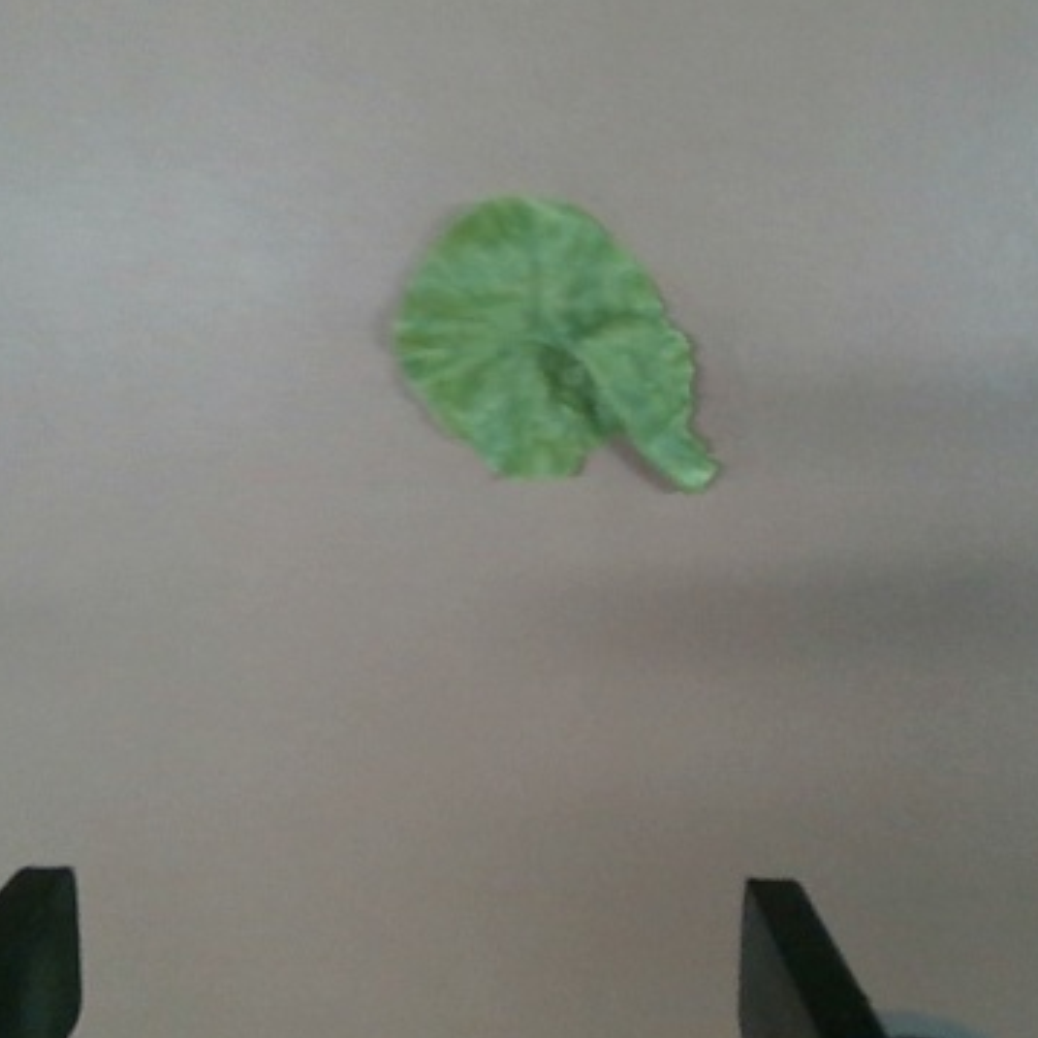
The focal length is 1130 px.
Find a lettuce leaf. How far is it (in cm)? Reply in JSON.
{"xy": [548, 341], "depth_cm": 46.2}
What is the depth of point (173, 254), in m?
0.467
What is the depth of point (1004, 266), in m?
0.462
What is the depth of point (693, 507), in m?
0.480
